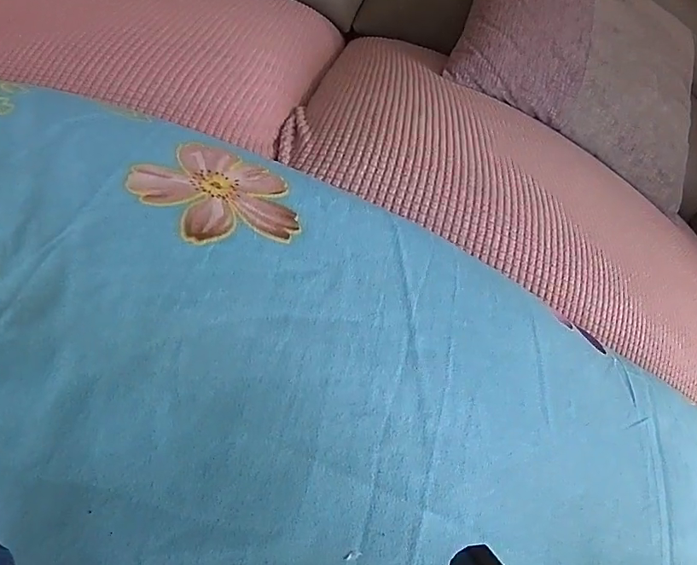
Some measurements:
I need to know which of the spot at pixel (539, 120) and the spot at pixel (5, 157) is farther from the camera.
spot at pixel (539, 120)

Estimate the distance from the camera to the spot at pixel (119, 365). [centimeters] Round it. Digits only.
17

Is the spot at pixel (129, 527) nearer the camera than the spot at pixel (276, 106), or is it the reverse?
spot at pixel (129, 527)

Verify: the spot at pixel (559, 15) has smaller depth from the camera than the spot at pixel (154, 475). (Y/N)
N.

